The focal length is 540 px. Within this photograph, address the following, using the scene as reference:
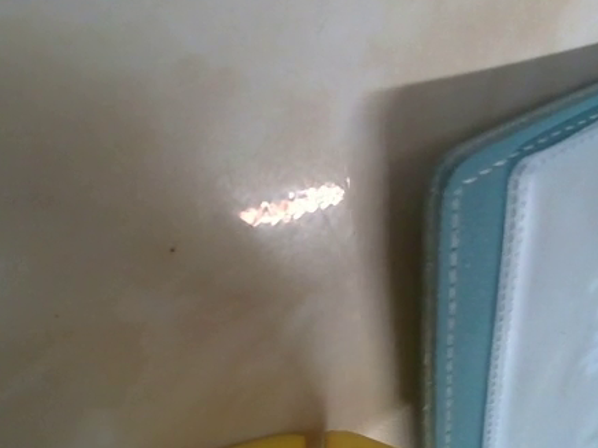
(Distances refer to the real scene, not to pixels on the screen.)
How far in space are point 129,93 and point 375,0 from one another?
30mm

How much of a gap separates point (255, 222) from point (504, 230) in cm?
3.4

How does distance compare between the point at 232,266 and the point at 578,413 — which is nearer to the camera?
the point at 232,266

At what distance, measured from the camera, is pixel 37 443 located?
6.5 cm

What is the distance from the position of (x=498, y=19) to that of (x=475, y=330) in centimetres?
4.4

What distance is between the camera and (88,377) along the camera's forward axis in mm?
64

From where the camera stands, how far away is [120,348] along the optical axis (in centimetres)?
6.5

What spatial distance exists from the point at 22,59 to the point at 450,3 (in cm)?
4.9

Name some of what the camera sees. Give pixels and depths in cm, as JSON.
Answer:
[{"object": "card holder", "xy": [591, 281], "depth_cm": 9.4}]

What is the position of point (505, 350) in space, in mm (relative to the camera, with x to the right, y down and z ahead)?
(34, 21, 86)

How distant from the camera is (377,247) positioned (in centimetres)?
7.9

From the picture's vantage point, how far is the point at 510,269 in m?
0.078

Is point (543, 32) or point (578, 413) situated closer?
point (543, 32)

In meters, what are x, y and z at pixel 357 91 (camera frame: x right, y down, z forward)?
(0.007, -0.016, 0.067)

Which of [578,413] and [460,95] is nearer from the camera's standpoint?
[460,95]

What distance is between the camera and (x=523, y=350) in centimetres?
9.0

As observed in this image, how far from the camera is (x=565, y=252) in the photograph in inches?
3.34

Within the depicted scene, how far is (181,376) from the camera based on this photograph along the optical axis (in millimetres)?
71
